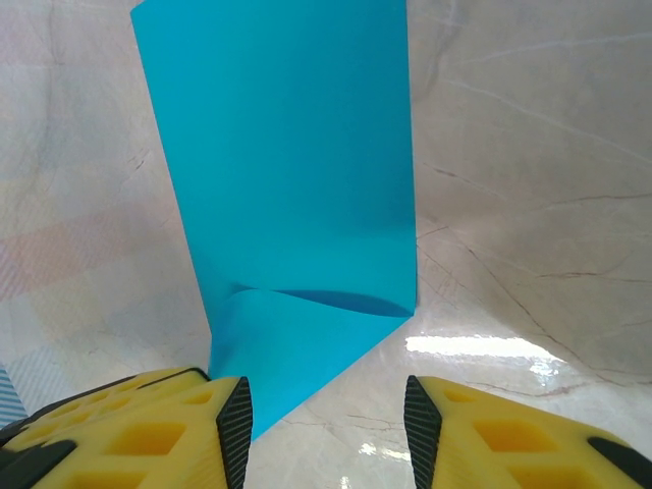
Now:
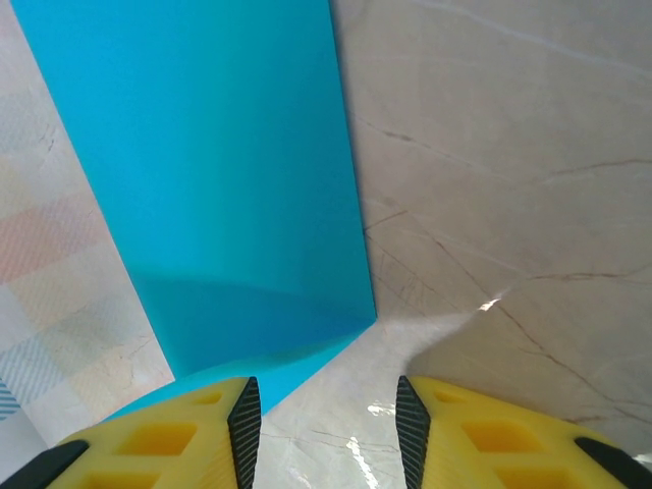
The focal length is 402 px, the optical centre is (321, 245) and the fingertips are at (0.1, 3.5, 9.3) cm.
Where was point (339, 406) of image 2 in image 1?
[376, 390]
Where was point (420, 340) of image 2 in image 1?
[450, 327]
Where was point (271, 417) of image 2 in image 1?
[309, 404]
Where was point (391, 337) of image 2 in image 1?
[427, 325]
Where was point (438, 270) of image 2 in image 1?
[468, 271]
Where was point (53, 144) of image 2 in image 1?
[142, 164]
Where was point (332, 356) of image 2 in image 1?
[374, 343]
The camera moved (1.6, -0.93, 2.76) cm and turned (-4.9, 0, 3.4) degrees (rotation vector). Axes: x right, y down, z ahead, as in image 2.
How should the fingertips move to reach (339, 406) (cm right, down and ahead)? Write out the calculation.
In image 1: (376, 390)
Lens distortion: small
Without the rotation = (376, 390) rotated by (4.9, 0, -3.4) degrees = (382, 349)
Disparity in y = 349 - 406 = -57 px
Pixels from centre = 349 - 245 = 104 px
Depth = (focal length * move down - pixels from centre * move ahead) / disparity = (402 * (-0.93) - 104 * 2.76) / (-57) = (-373.86 - 287.04) / (-57) = -660.9 / (-57) = 11.6 cm
Right of the camera = (x - centre x) * depth / focal length = (339 - 321) * 11.6 / 402 = 0.5 cm
Down from the camera = (y - centre y) * depth / focal length = (406 - 245) * 11.6 / 402 = 4.6 cm
Offset = (right, down, depth) - fingertips = (0.5, 4.6, 11.6) - (0.1, 3.5, 9.3) = (0.4, 1.1, 2.3) cm
Between the fingers? no
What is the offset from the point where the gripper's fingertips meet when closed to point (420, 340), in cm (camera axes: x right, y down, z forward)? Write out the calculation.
In image 1: (450, 327)
Lens distortion: small
Without the rotation = (450, 327) rotated by (4.9, 0, -3.4) degrees = (452, 284)
Disparity in y = 284 - 340 = -56 px
Pixels from centre = 284 - 245 = 39 px
Depth = (focal length * move down - pixels from centre * move ahead) / disparity = (402 * (-0.93) - 39 * 2.76) / (-56) = (-373.86 - 107.64) / (-56) = -481.5 / (-56) = 8.6 cm
Right of the camera = (x - centre x) * depth / focal length = (420 - 321) * 8.6 / 402 = 2.1 cm
Down from the camera = (y - centre y) * depth / focal length = (340 - 245) * 8.6 / 402 = 2.0 cm
Offset = (right, down, depth) - fingertips = (2.1, 2.0, 8.6) - (0.1, 3.5, 9.3) = (2.0, -1.5, -0.7) cm
Between the fingers? maybe
